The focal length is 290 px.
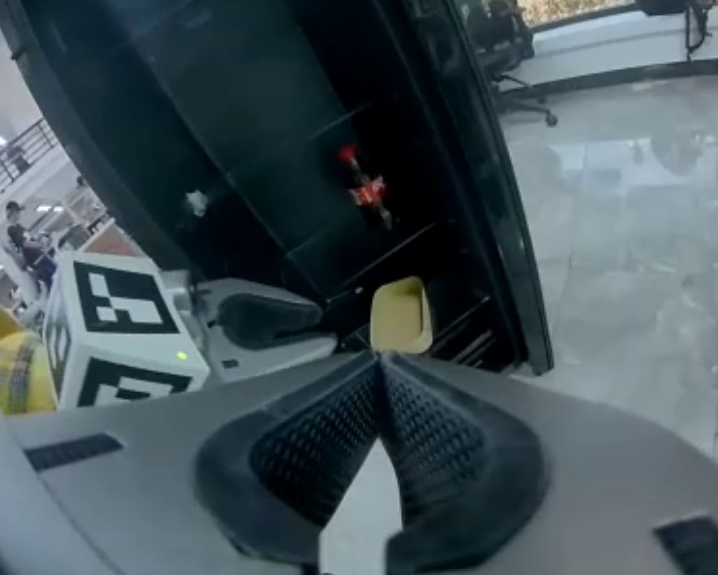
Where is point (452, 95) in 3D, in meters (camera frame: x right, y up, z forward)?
(0.091, 0.185, 0.235)

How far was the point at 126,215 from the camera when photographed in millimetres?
258

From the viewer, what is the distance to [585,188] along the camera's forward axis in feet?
2.776

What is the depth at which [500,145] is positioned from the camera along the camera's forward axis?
26.2 cm

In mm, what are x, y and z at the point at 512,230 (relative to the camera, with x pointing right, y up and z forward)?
(197, 67, 340)

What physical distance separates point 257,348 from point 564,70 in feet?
6.852

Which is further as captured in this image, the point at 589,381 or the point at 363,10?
the point at 589,381

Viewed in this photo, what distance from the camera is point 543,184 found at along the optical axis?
97.0 centimetres

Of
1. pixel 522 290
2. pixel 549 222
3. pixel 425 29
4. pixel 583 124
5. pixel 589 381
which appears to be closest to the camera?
pixel 425 29

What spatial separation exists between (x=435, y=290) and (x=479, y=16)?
1.664 metres

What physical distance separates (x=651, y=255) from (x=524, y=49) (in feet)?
3.985

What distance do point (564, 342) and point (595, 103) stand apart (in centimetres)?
141.6

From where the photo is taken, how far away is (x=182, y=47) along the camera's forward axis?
1.161 ft

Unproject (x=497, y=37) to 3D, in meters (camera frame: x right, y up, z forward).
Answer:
(0.743, 1.312, 1.092)

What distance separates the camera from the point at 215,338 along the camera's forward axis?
0.210 m

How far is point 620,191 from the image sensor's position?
75.0 cm

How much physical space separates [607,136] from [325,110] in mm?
1283

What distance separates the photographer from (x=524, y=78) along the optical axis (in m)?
1.364

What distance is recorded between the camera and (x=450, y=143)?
29.0 centimetres

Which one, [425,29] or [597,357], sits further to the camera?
[597,357]

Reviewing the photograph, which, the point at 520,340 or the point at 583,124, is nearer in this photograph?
the point at 520,340

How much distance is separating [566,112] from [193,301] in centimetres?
181.9

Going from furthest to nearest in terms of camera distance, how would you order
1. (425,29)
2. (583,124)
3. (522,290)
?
(583,124) > (522,290) > (425,29)
